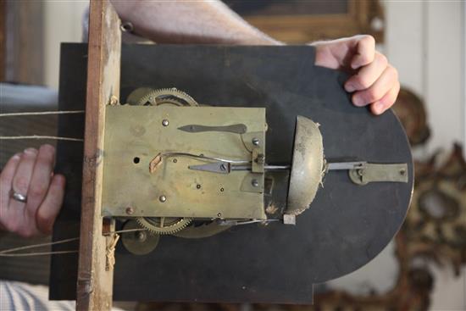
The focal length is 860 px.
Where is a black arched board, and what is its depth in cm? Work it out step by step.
Pixel: (270, 246)
Edge pixels: (260, 302), (283, 47)
Size in the image = √((283 − 260)² + (302 − 47)²) = 256 px
Physical size ≈ 30.5 cm
Distance = focal length × physical size ÷ size in the image = 860 × 30.5 ÷ 256 = 102.5 cm
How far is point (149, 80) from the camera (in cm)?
103.6
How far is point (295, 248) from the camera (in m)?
1.02
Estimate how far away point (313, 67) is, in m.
1.04
